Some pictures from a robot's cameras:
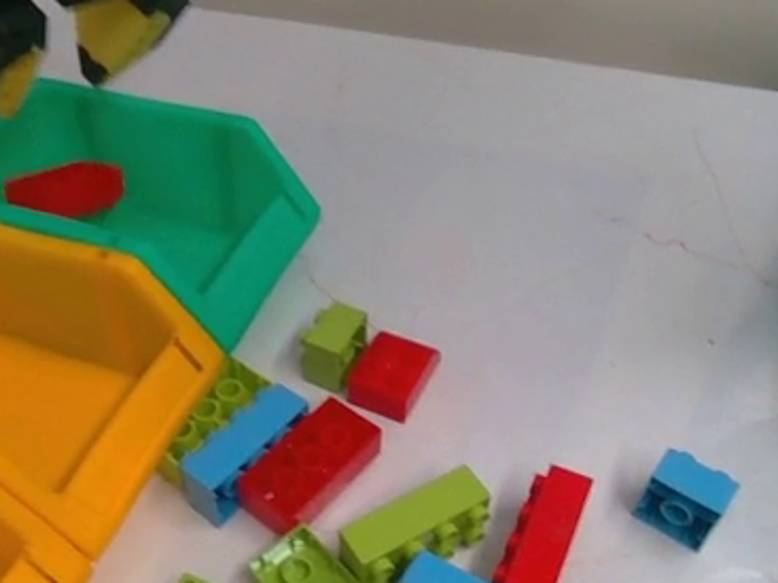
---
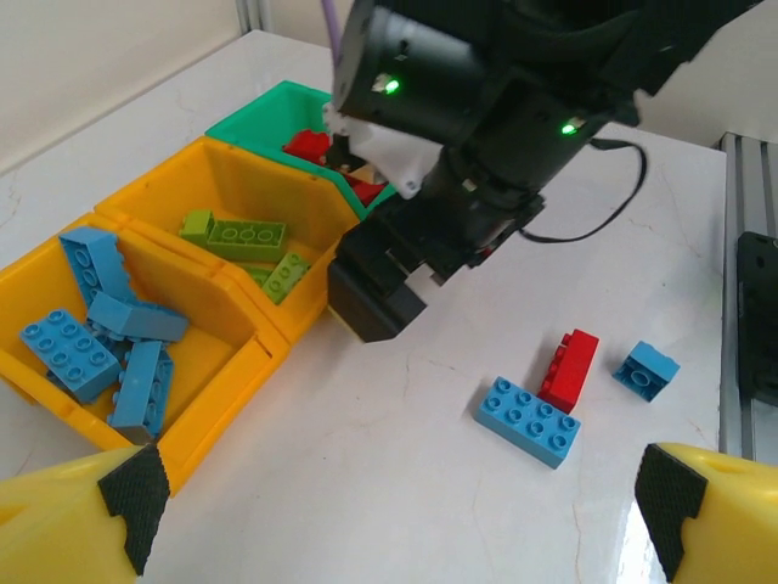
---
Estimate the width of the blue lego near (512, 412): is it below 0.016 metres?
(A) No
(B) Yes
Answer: (A) No
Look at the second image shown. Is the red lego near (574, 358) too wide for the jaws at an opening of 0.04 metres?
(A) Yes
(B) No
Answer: (B) No
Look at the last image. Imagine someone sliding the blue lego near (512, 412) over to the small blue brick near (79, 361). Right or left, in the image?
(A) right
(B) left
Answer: (B) left
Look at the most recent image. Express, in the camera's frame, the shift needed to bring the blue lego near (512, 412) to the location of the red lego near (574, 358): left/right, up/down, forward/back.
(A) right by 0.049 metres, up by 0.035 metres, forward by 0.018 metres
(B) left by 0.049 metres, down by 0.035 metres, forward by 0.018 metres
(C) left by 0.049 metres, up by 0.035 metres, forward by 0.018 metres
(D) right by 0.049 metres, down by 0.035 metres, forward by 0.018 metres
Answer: (A) right by 0.049 metres, up by 0.035 metres, forward by 0.018 metres
